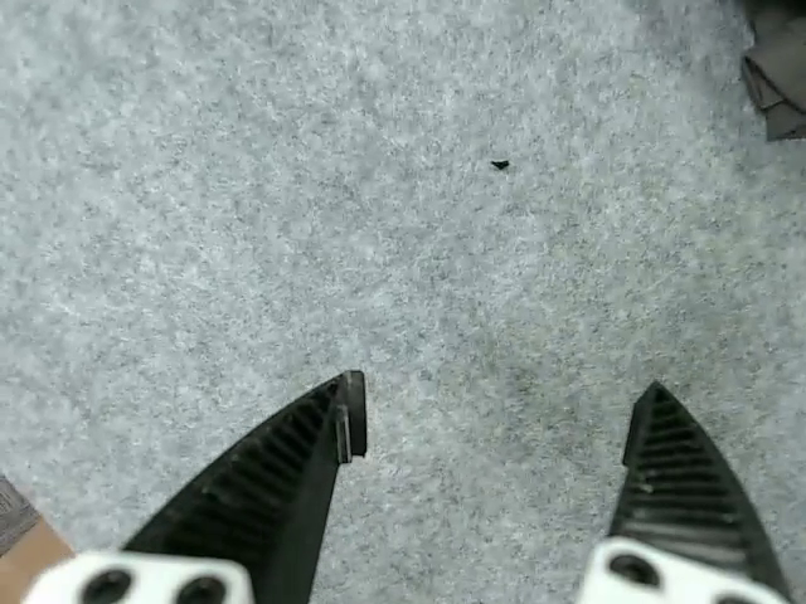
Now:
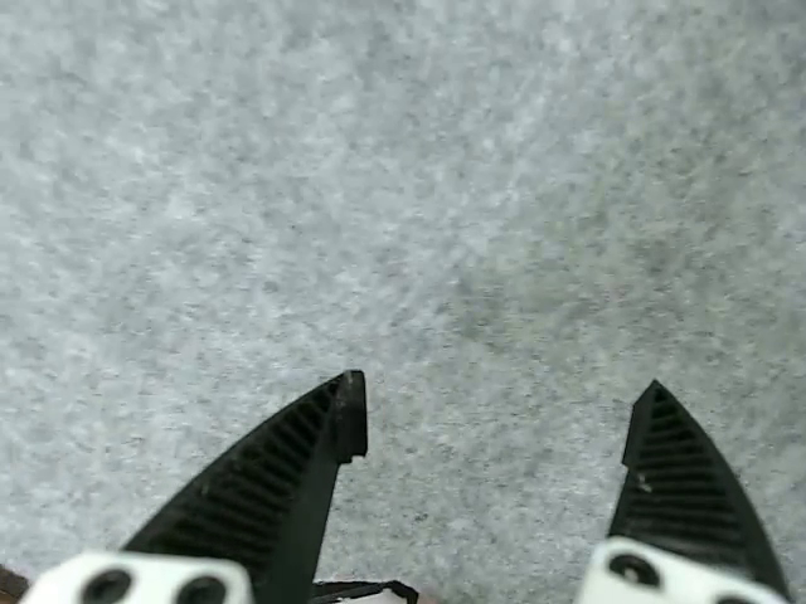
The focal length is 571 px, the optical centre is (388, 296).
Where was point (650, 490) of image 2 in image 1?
on the gripper
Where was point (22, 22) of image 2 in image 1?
[322, 144]
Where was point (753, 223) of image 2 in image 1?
[794, 420]
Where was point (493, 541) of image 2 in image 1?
out of view
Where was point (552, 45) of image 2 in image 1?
[683, 259]
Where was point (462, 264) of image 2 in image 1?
[575, 396]
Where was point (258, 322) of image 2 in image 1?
[403, 400]
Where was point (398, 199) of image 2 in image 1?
[543, 334]
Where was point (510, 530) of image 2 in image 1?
out of view
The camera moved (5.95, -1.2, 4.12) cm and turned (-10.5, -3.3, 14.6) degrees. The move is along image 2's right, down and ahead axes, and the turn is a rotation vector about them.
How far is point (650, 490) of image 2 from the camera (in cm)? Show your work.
Same point in image 1: it moves with the camera, so can't triangulate
Estimated depth ≈ 9.1 cm
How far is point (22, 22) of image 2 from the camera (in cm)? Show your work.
Same point in image 1: (322, 144)
Lens distortion: small
Without the rotation = (322, 144) rotated by (10.5, 3.3, -14.6) degrees = (300, 47)
Disparity in x = 300 − 22 = 278 px
Pixels from centre = 300 − 388 = -88 px
Depth = (focal length × move right − pixels from centre × move ahead) / disparity = (571 × 5.95 − (-88) × 4.12) / 278 = (3397.45 − (-362.56)) / 278 = 3760.01 / 278 = 13.5 cm
